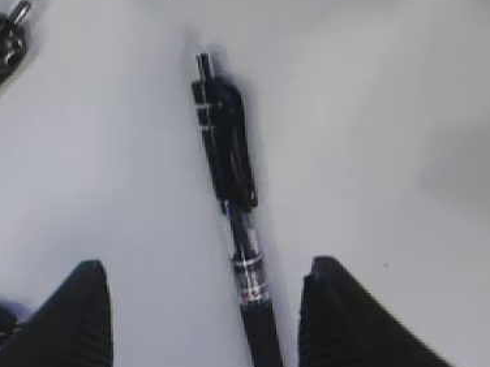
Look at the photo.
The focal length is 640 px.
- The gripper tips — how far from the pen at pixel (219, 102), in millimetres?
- 98 mm
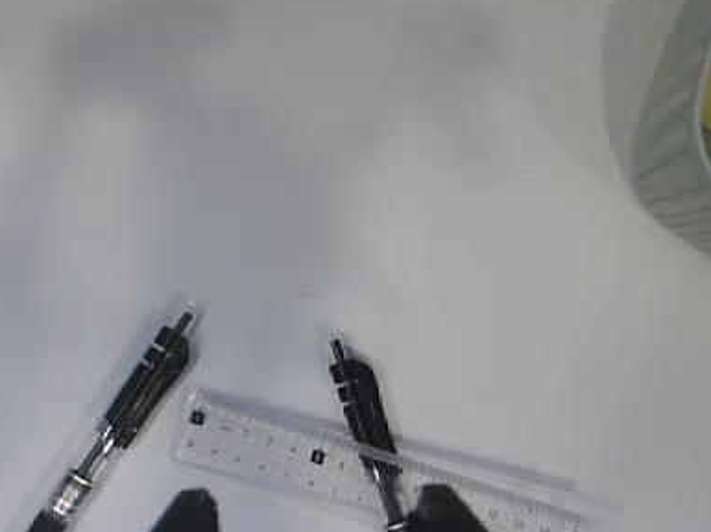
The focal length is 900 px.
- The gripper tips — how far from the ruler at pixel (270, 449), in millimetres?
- 237 mm
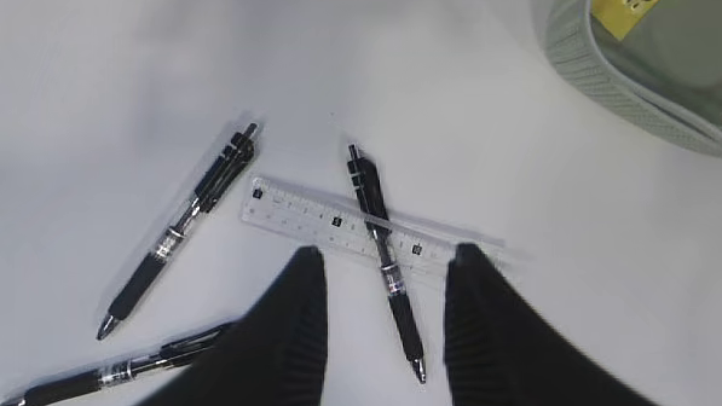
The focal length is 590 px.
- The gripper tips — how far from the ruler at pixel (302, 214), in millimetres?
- 240 mm
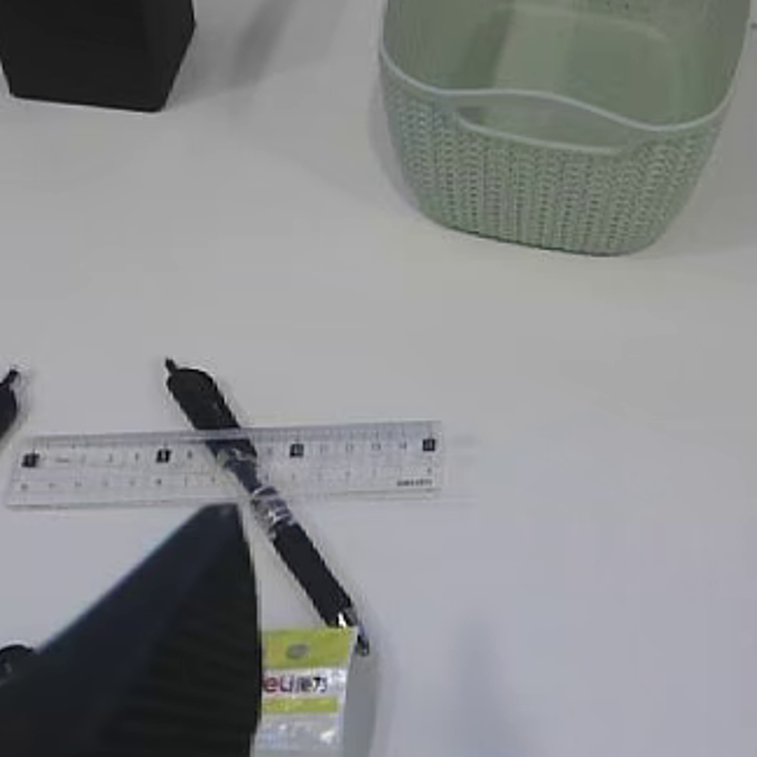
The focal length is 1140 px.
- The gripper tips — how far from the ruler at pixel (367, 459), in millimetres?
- 329 mm
